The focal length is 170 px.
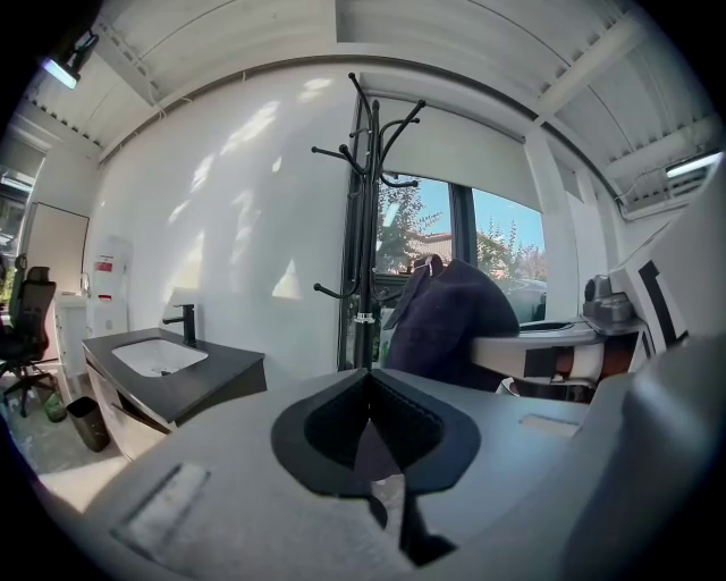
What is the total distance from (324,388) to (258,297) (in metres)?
0.691

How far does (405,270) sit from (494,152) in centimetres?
119.3

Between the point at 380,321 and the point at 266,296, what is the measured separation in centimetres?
69.4

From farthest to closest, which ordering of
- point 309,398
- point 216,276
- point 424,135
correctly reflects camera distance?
point 424,135
point 216,276
point 309,398

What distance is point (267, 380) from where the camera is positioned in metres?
0.626

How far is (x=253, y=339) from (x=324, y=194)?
0.682 metres

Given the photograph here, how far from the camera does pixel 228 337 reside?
2.024 ft

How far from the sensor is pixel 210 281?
2.030 feet

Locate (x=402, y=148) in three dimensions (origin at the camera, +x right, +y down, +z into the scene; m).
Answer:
(0.234, -0.867, 0.872)

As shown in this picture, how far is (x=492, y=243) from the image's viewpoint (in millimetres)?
978

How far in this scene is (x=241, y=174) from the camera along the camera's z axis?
641 millimetres

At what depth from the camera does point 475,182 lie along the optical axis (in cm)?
89.7

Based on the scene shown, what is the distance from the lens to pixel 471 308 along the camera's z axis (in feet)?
0.403

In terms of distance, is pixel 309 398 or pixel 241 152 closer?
pixel 309 398

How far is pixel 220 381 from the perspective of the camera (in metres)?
0.370

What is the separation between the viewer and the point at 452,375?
0.125 metres

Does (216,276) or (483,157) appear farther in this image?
(483,157)

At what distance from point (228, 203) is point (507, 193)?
5.579 ft

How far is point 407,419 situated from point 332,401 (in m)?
0.037

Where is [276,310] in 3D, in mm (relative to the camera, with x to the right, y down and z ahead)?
(-351, 89, 638)

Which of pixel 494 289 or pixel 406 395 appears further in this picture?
pixel 494 289

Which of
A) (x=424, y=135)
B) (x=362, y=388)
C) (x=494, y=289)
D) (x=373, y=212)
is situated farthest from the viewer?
(x=424, y=135)

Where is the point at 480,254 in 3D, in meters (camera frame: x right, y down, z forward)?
(0.748, -0.215, 0.971)
